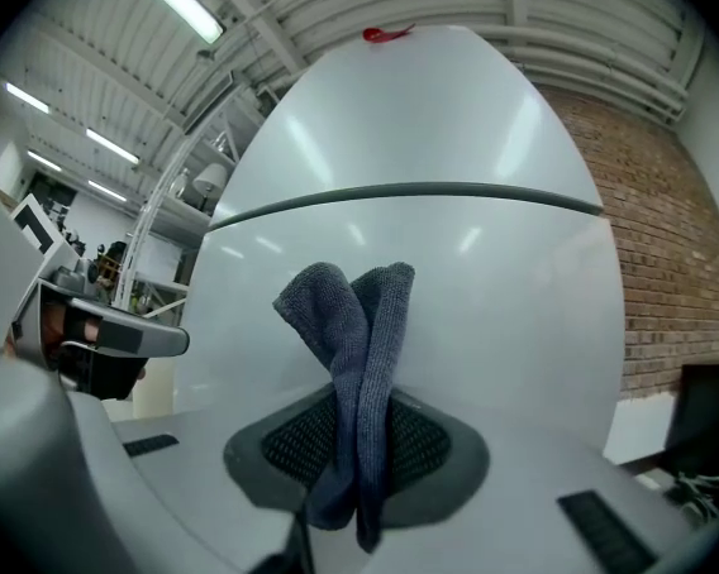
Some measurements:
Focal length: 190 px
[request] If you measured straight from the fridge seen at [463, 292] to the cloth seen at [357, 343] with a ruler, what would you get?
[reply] Around 80 mm, point to point.
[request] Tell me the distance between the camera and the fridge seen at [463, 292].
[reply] 119 mm or so.
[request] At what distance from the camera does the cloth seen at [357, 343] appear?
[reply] Roughly 90 mm from the viewpoint.
